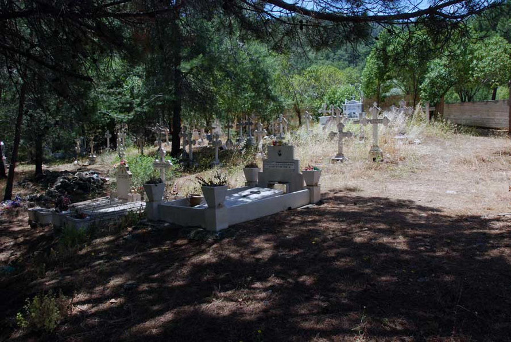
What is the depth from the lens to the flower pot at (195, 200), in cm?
687.5
